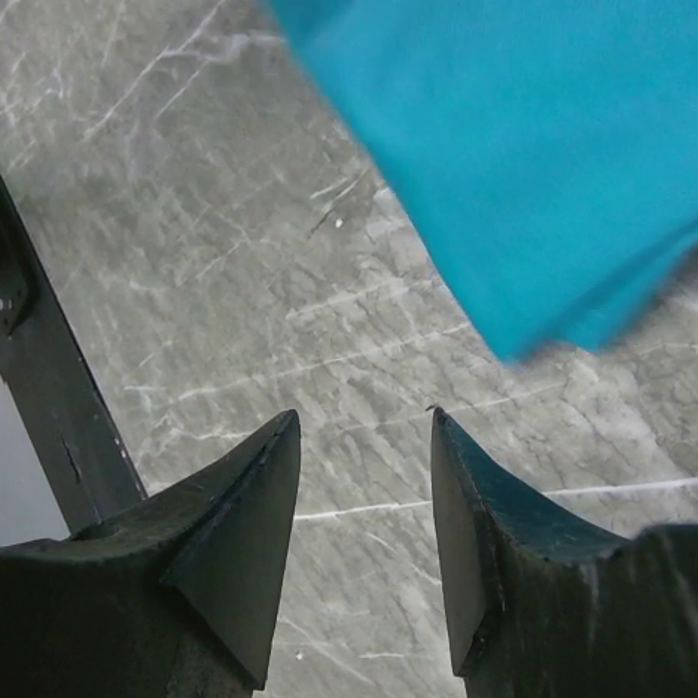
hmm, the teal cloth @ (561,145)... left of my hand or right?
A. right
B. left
A
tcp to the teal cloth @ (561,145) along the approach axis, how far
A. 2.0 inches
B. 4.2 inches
B
